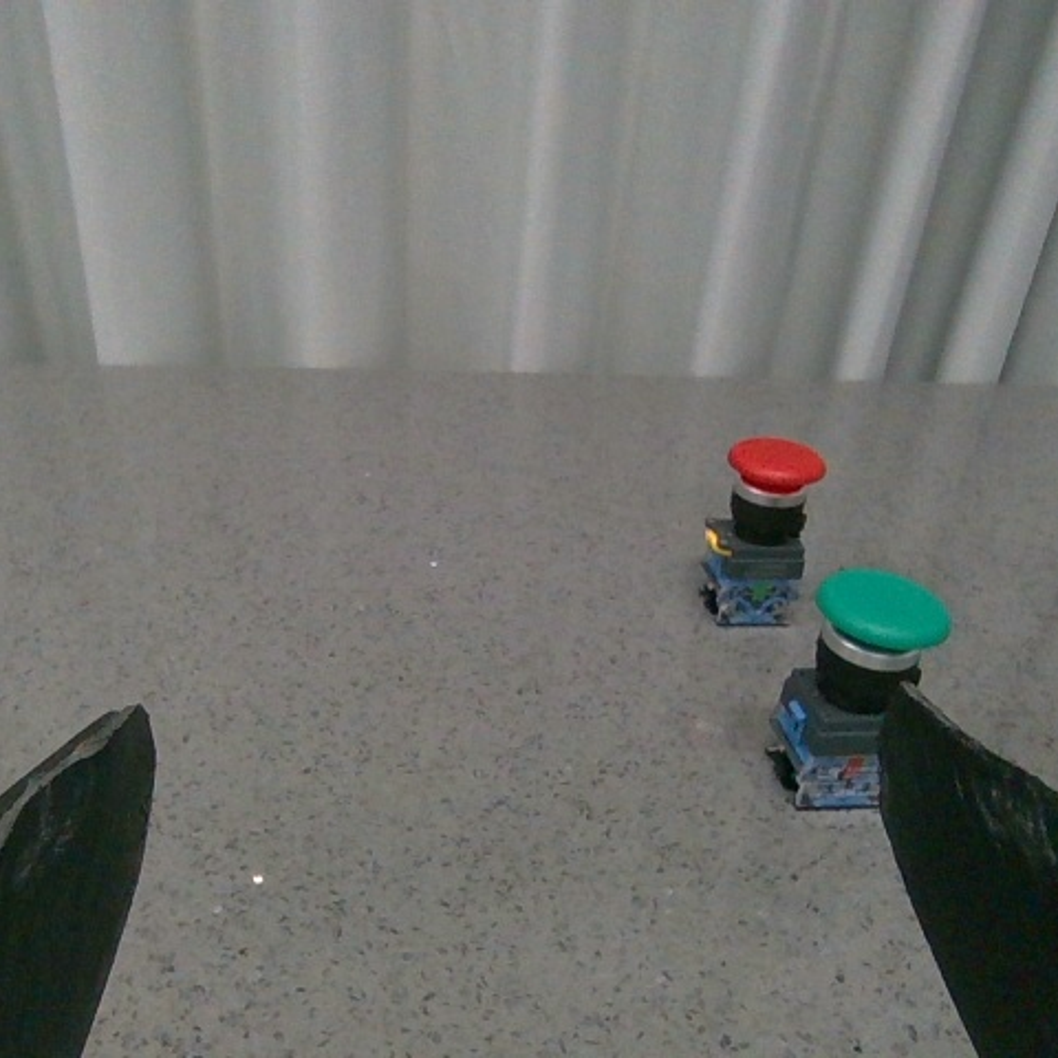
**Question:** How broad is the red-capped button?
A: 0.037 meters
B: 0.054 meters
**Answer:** A

